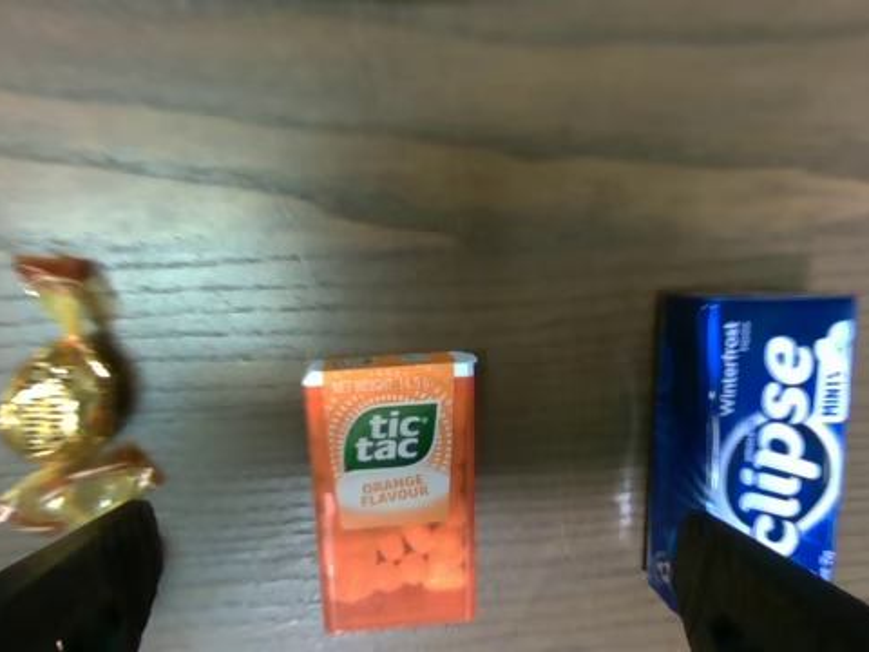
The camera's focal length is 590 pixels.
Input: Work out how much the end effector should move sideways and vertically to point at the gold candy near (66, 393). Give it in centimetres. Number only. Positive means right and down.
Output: [-7.5, -0.6]
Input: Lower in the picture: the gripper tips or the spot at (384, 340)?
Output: the gripper tips
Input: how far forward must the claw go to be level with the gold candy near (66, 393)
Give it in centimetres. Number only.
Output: 3.0
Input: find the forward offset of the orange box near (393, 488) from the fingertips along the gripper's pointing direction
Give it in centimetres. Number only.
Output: 3.0
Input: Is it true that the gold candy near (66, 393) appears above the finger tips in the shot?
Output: yes
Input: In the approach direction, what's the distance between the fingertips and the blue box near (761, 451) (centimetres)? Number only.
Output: 3.8
